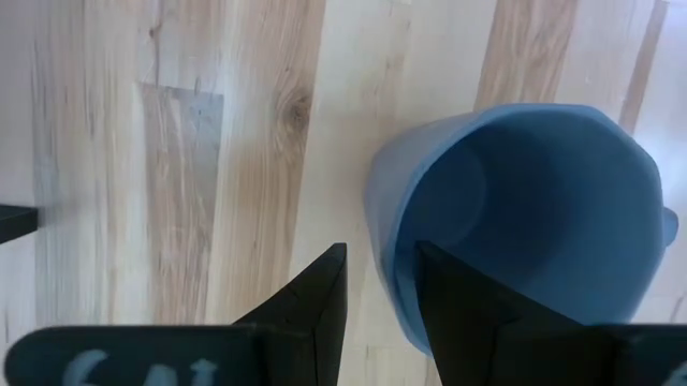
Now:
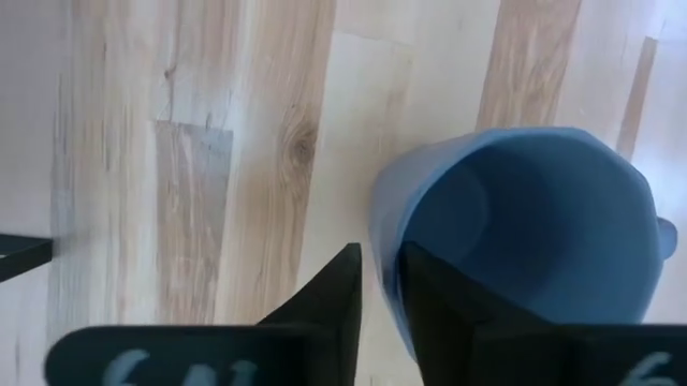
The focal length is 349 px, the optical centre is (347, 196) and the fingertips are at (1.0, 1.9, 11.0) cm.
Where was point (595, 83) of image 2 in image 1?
[601, 49]
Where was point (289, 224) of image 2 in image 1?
[283, 194]
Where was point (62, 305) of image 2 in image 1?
[51, 275]
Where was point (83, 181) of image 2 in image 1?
[66, 148]
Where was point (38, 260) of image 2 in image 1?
[22, 229]
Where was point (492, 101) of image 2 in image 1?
[494, 68]
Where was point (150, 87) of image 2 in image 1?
[135, 46]
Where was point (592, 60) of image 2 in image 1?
[598, 26]
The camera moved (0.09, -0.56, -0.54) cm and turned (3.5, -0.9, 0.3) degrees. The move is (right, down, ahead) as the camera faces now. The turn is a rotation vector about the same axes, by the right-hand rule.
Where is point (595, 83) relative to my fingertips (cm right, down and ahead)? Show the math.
Match in image 1: (601, 49)
Lens distortion: small
Corrected for the turn = (601, 49) rotated by (-3.5, 0.9, -0.3) degrees = (603, 71)
Disparity in y = 71 - 83 = -12 px
Pixels from centre = 71 - 196 = -125 px
Depth = (focal length * move down - pixels from centre * move ahead) / disparity = (349 * (-0.56) - (-125) * (-0.54)) / (-12) = (-195.44 - 67.5) / (-12) = -262.94 / (-12) = 21.9 cm
Right of the camera ~ 15.8 cm
Down from the camera ~ -7.2 cm
Offset = (right, down, depth) - fingertips = (15.8, -7.2, 21.9) - (1.0, 1.9, 11.0) = (14.8, -9.1, 10.9) cm
If I closed now, would that point be between the fingertips? no
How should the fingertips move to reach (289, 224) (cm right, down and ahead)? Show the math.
Match in image 1: (283, 194)
Lens distortion: small
Corrected for the turn = (283, 194) rotated by (-3.5, 0.9, -0.3) degrees = (289, 216)
Disparity in y = 216 - 224 = -8 px, too small to triangulate
Depth by eye ~ 21.1 cm
Right of the camera = (x - centre x) * depth / focal length = (289 - 347) * 21.1 / 349 = -3.5 cm
Down from the camera = (y - centre y) * depth / focal length = (224 - 196) * 21.1 / 349 = 1.7 cm
Offset = (right, down, depth) - fingertips = (-3.5, 1.7, 21.1) - (1.0, 1.9, 11.0) = (-4.5, -0.2, 10.1) cm
If I closed now, would that point be between the fingertips? no
